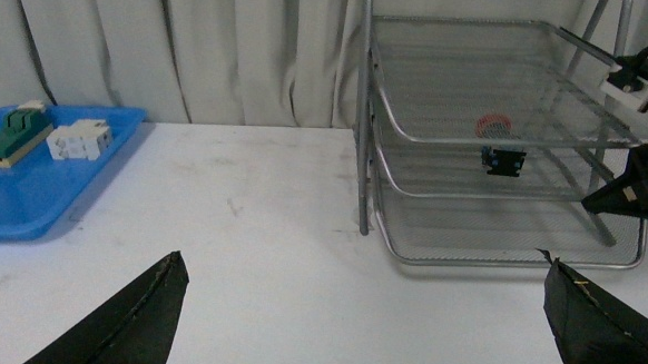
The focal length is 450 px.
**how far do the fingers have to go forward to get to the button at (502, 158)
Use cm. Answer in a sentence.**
The along-axis distance from the fingertips to the button at (502, 158) works out to 36.0 centimeters.

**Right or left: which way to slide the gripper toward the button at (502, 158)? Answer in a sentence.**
To reach the button at (502, 158), the hand has to go right.

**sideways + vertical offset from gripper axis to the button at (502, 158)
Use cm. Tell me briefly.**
Go 19.9 centimeters to the right and 17.6 centimeters down.

